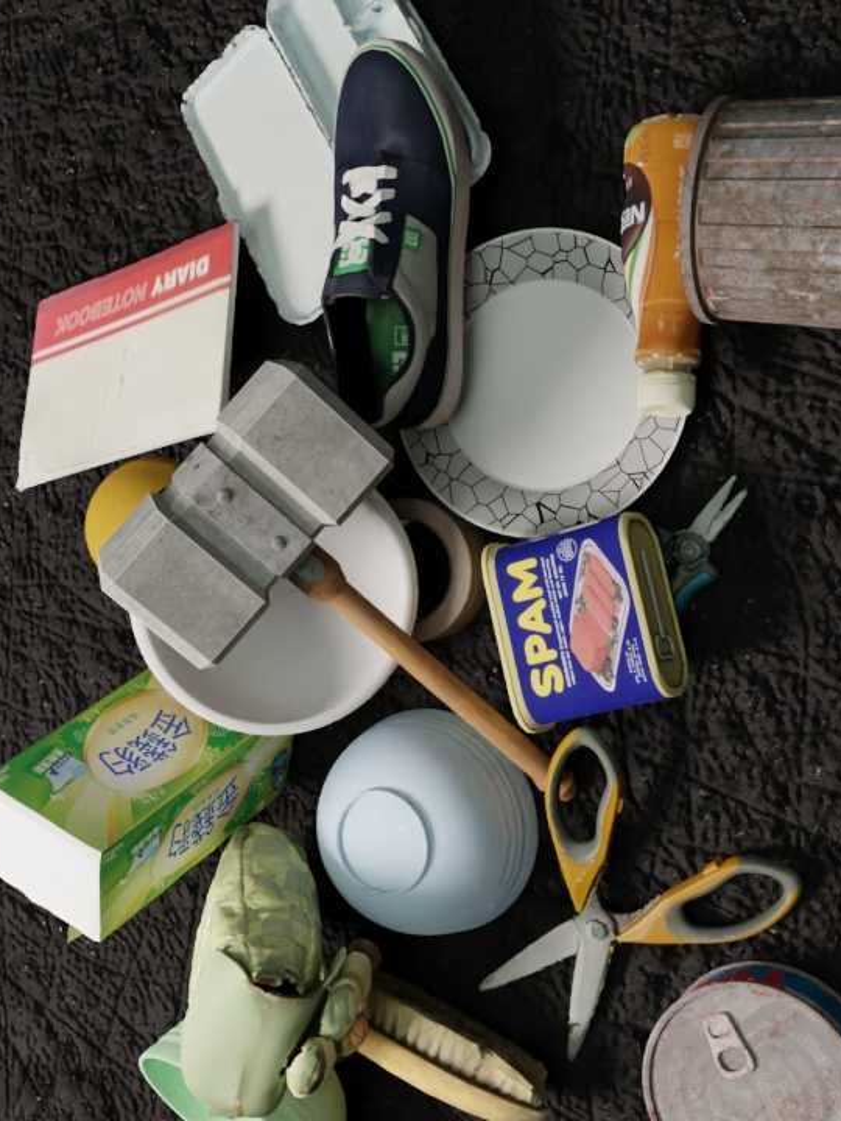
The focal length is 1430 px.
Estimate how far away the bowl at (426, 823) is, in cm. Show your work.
Edges: (429, 709), (430, 936)
Physical size parallel to the image plane ≈ 14.5 cm
Size in pixels = √((430 − 429)² + (936 − 709)²) = 227 px
Distance = focal length × physical size / size in pixels = 1430 × 14.5 / 227 = 91.3 cm
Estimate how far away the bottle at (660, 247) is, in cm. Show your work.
Edges: (658, 115), (662, 417)
Physical size parallel to the image plane ≈ 17.3 cm
Size in pixels = √((662 − 658)² + (417 − 115)²) = 302 px
Distance = focal length × physical size / size in pixels = 1430 × 17.3 / 302 = 81.9 cm
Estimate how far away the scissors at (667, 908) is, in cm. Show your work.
Edges: (555, 752), (787, 915)
Physical size parallel to the image plane ≈ 17.2 cm
Size in pixels = √((787 − 555)² + (915 − 752)²) = 284 px
Distance = focal length × physical size / size in pixels = 1430 × 17.2 / 284 = 86.6 cm
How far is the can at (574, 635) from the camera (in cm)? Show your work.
Edges: (565, 531), (610, 712)
Physical size parallel to the image plane ≈ 11.0 cm
Size in pixels = √((610 − 565)² + (712 − 531)²) = 187 px
Distance = focal length × physical size / size in pixels = 1430 × 11.0 / 187 = 84.1 cm
